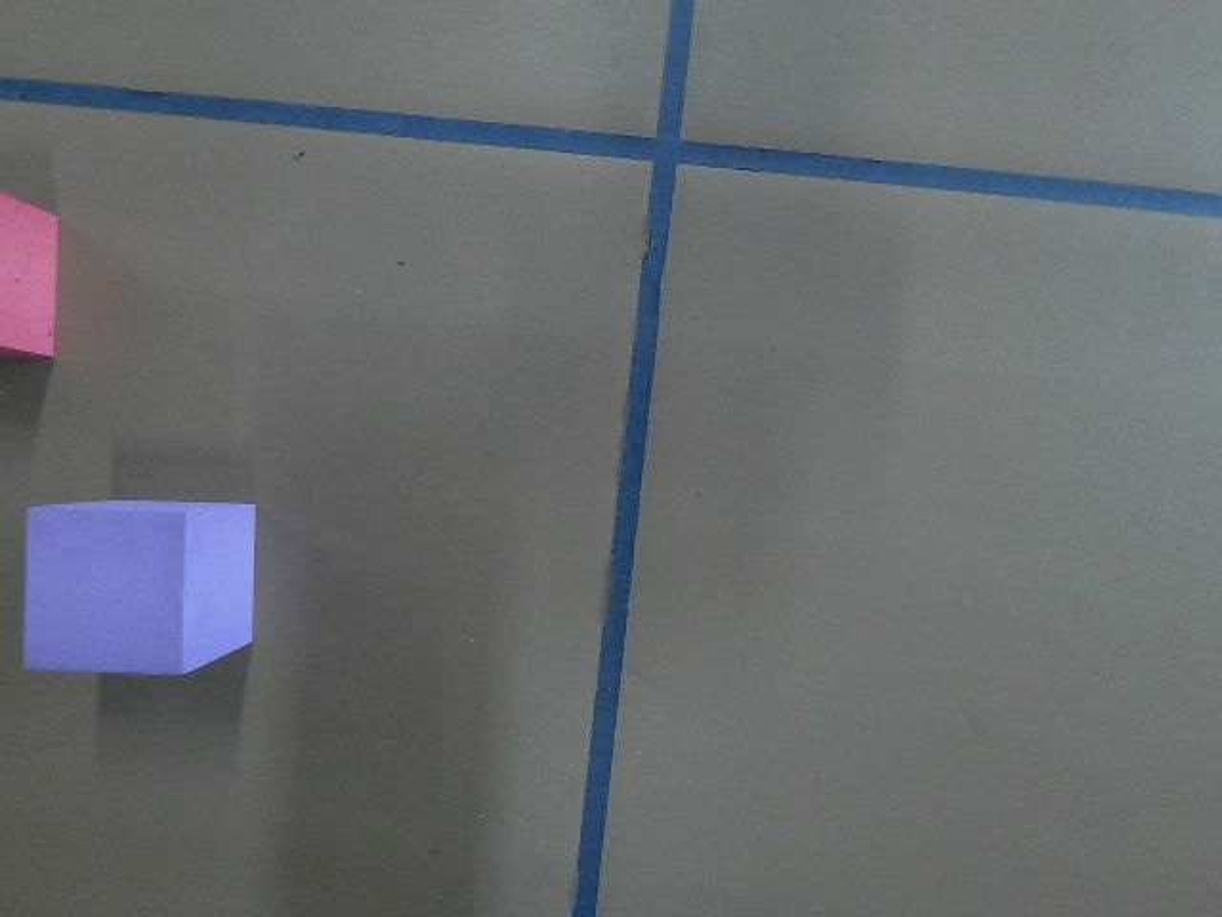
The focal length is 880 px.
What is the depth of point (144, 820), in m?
0.381
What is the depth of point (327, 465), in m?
0.382
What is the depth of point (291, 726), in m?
0.381
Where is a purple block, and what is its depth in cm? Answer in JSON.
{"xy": [138, 587], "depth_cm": 32.0}
